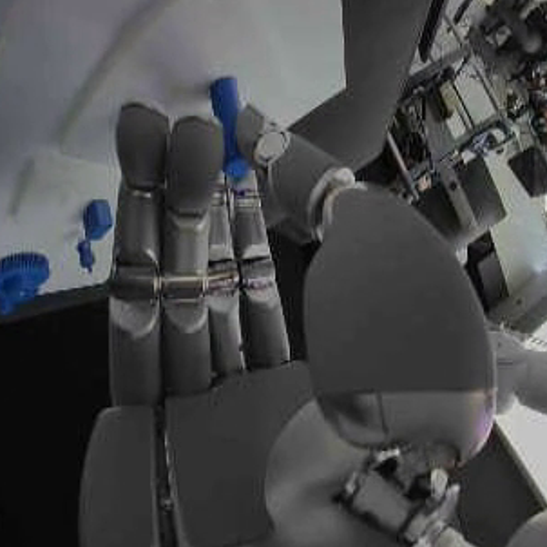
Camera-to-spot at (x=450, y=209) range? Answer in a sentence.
I'd say 37.5 inches.
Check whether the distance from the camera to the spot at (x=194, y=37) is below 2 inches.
no
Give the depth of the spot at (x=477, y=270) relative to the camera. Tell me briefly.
Roughly 103.9 inches from the viewpoint.
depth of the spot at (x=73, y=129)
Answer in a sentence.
It's about 3.7 inches away.
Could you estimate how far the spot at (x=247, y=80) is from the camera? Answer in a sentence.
It's 5.3 inches away.
